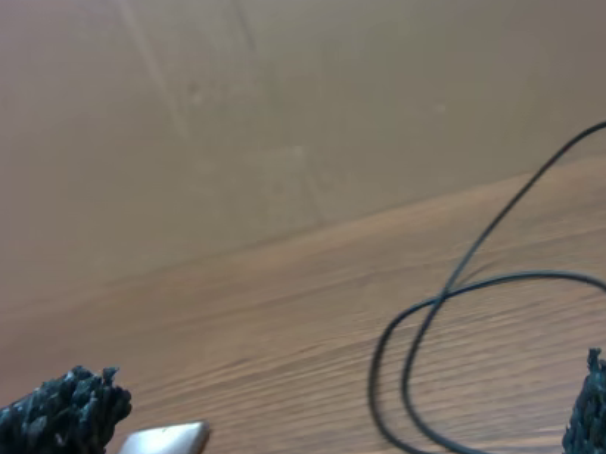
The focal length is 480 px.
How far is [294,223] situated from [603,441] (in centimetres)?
60.6

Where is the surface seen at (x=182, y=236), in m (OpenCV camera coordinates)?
(-0.178, 0.014, 0.734)

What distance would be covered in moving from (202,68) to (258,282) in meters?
0.278

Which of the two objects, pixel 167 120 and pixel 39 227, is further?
pixel 39 227

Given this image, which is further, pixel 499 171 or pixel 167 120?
pixel 167 120

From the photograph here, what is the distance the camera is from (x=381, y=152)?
0.608 meters

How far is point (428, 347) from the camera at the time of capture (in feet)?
1.234

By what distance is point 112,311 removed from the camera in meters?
0.690

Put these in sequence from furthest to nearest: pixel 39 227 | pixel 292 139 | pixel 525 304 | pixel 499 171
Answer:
1. pixel 39 227
2. pixel 292 139
3. pixel 499 171
4. pixel 525 304

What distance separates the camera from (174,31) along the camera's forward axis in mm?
601

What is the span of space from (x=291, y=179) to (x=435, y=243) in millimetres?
228

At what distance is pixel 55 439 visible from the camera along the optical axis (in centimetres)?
8.1

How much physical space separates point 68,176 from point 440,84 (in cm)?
54.2

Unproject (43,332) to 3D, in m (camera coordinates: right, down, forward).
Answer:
(-0.368, 0.150, 0.716)

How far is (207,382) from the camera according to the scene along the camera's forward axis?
0.453 m

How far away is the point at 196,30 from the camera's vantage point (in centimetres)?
59.4

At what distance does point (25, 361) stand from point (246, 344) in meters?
0.350

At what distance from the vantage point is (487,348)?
0.349 meters

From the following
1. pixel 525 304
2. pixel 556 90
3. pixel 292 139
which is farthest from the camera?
pixel 292 139

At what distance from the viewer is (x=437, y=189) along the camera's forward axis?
2.007ft

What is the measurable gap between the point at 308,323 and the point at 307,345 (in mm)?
34

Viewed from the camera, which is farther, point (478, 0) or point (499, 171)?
point (499, 171)

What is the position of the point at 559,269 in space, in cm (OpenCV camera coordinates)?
(22.2, 3.7, 39.5)
